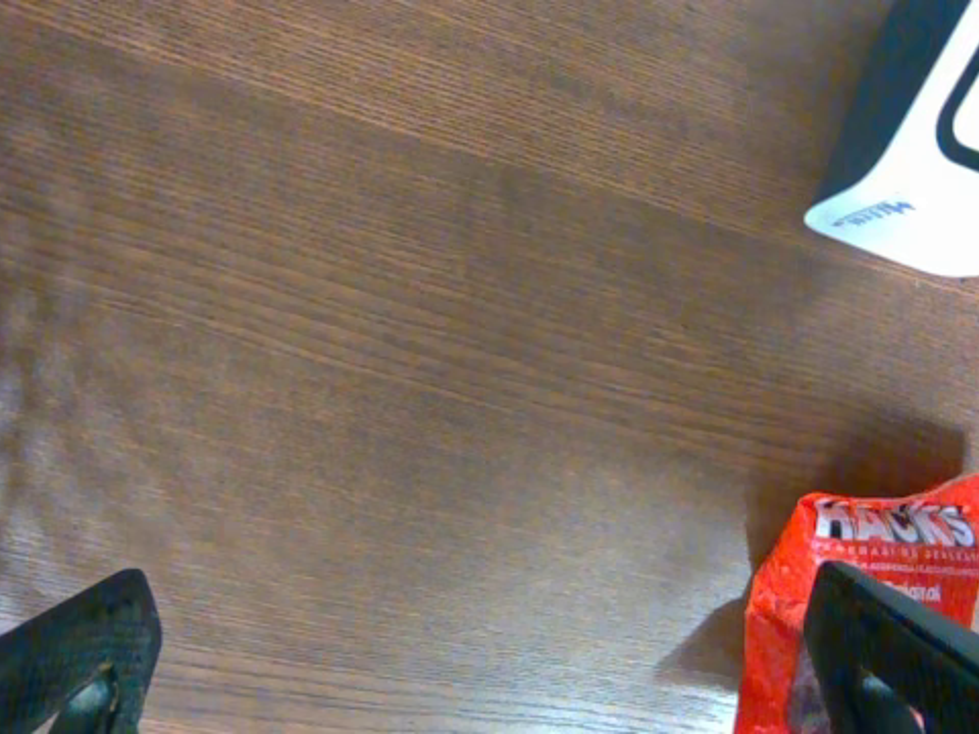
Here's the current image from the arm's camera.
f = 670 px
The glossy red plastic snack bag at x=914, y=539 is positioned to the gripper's right.
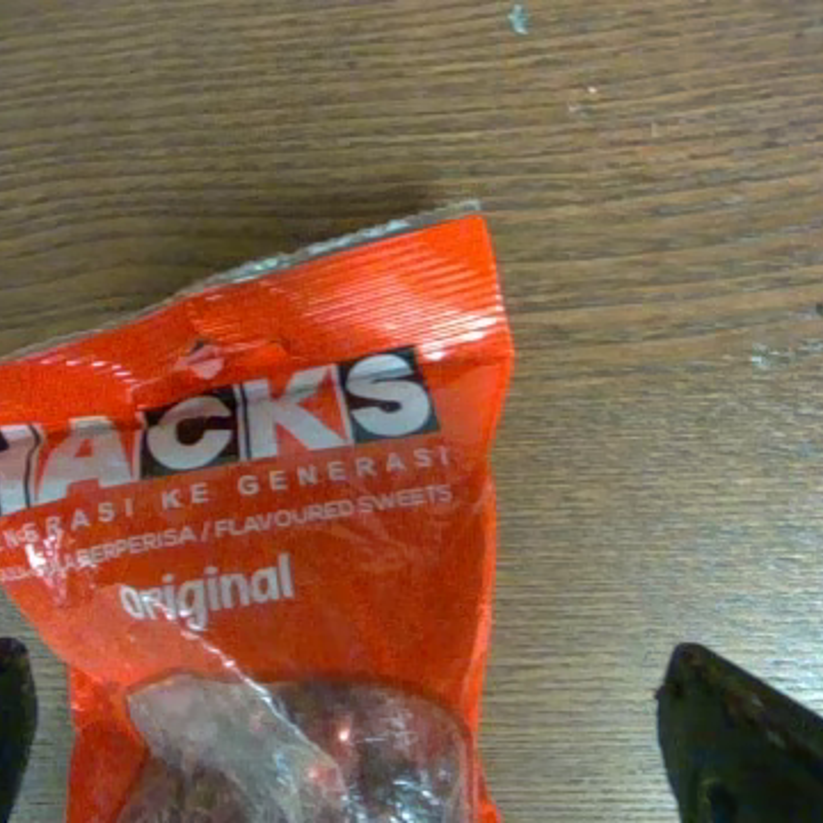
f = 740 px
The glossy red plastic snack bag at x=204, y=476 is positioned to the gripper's left.
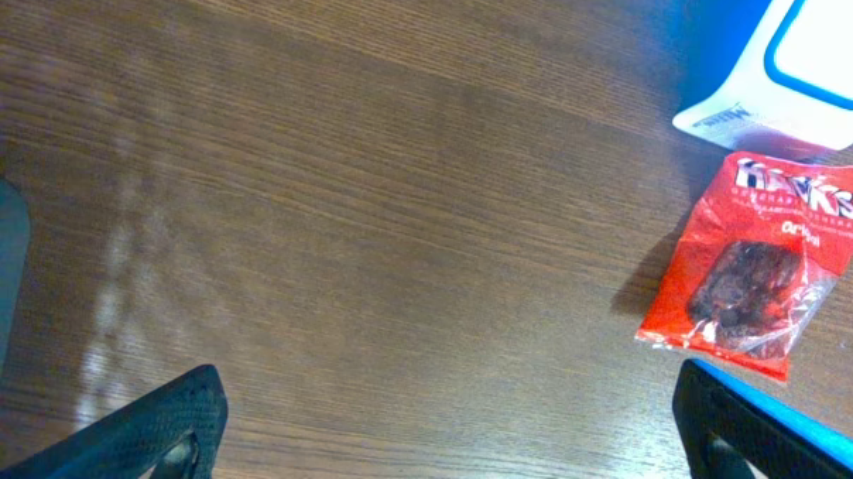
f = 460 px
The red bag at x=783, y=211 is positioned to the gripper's right.
